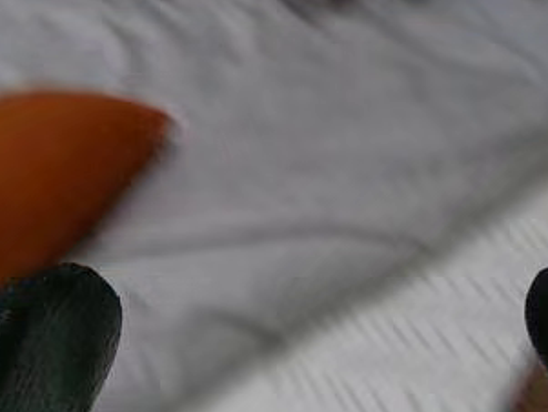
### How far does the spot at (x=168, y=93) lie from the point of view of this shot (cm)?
The camera is 91.5 cm from the spot at (x=168, y=93).

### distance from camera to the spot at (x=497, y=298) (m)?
It's roughly 0.534 m from the lens.

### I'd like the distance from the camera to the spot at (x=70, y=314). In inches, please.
About 3.4 in.

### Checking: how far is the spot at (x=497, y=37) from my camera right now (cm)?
Its depth is about 88.8 cm.

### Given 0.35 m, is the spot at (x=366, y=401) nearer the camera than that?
no

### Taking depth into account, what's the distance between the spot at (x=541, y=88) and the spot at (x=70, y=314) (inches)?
It comes to 30.1 in.

